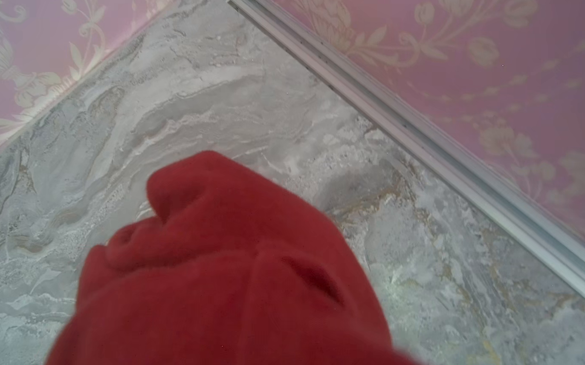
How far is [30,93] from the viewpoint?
0.348 m

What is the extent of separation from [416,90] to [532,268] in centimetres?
17.7

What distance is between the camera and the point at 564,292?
246mm

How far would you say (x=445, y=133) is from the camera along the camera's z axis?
0.335 meters

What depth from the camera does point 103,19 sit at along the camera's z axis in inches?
13.81

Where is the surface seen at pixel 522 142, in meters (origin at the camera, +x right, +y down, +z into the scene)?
(0.194, -0.034, 0.271)

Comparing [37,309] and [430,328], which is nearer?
[430,328]

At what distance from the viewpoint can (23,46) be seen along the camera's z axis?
0.305 meters

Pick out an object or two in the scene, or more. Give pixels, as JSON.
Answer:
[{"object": "red folds", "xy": [221, 284]}]

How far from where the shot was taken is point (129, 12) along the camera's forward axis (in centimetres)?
37.1

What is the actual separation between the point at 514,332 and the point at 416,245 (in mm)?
80

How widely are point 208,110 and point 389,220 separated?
220mm

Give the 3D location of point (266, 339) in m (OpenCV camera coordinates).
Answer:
(-0.007, 0.038, 0.078)

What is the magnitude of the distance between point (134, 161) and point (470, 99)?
350 mm

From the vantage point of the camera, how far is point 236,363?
71 mm

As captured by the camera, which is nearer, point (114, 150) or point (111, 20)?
point (114, 150)

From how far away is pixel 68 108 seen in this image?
0.348m

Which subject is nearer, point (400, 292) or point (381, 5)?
point (400, 292)
